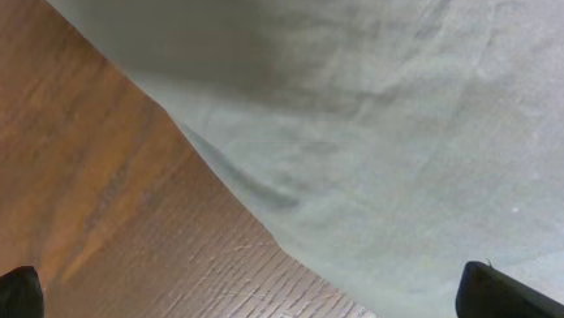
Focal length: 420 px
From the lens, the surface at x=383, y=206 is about 19.6 cm away.
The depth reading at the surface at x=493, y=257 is 20.0 cm.
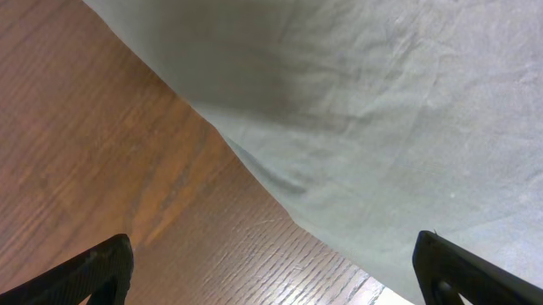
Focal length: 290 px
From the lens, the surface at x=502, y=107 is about 18.9 cm away.
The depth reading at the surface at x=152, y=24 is 19.8 cm.
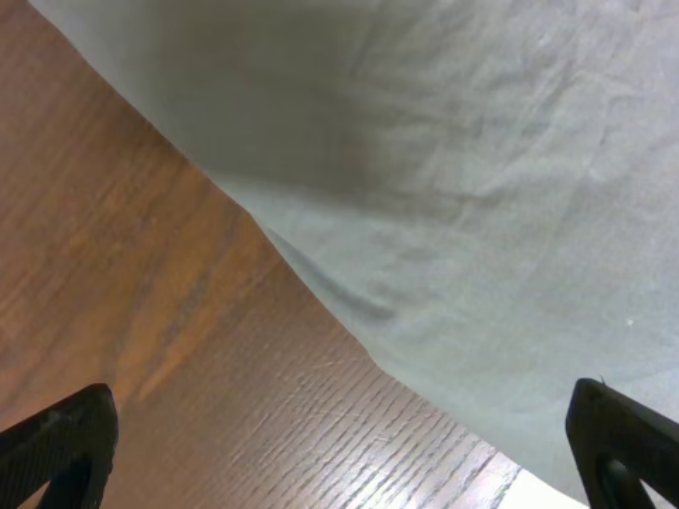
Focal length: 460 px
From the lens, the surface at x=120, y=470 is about 24.3 cm away.
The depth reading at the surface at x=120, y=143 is 23.7 cm.
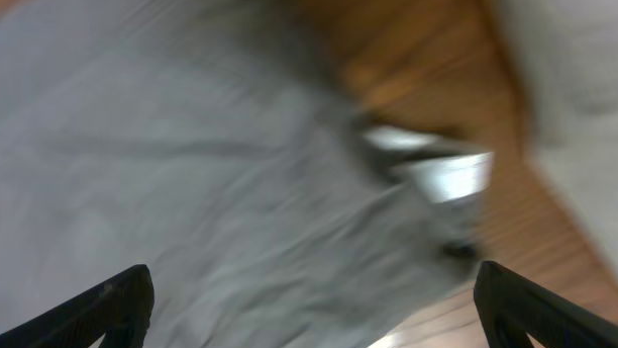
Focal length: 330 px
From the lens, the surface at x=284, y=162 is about 21.8 cm away.
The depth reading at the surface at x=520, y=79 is 19.9 cm.
